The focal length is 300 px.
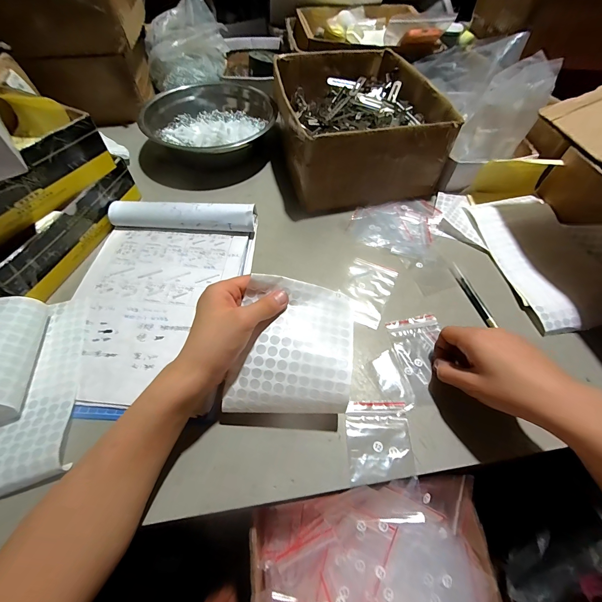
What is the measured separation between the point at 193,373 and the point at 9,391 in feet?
0.661

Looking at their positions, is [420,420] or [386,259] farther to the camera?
[386,259]

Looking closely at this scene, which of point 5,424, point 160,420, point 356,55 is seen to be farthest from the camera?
point 356,55

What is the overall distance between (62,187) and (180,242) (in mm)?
153

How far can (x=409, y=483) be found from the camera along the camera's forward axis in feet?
0.986

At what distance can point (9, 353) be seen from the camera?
0.305 meters

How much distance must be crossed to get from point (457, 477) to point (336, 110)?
2.090 feet

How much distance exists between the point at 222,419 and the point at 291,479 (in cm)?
9.3

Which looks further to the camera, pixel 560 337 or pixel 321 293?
pixel 560 337

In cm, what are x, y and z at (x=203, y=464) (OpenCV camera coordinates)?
(-9.7, 16.3, 29.6)

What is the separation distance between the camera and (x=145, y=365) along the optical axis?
34.9 cm

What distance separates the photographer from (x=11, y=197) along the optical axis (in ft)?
1.121

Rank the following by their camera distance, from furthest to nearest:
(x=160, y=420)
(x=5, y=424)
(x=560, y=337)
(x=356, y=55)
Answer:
1. (x=356, y=55)
2. (x=560, y=337)
3. (x=5, y=424)
4. (x=160, y=420)

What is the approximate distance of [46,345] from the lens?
35.0 centimetres

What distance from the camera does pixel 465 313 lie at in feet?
1.337

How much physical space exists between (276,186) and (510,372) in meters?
0.455

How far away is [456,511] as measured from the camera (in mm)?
333

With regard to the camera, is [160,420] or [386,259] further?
[386,259]

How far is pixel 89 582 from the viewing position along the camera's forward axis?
0.223 m

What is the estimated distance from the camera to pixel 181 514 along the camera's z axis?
0.899 feet

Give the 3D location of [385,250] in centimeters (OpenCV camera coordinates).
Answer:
(13.2, -8.0, 46.4)

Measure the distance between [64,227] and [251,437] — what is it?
0.364 metres

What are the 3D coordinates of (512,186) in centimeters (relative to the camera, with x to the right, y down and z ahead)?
(38.4, -20.8, 54.0)
